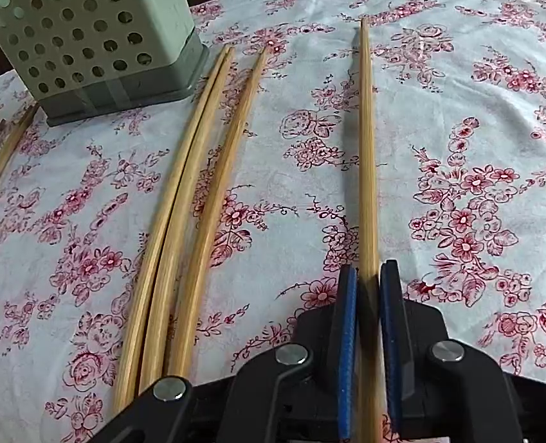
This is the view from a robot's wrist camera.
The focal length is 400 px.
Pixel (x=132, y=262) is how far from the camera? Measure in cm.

approximately 16.6 cm

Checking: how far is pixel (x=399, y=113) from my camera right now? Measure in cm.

approximately 17.8 cm

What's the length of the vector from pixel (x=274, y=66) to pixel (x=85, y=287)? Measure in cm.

approximately 16.1 cm

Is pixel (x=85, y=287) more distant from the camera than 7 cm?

yes

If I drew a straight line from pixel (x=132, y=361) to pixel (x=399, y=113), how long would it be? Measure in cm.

approximately 15.9 cm

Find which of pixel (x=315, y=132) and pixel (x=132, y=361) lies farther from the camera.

pixel (x=315, y=132)

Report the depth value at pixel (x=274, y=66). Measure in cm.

approximately 22.5 cm

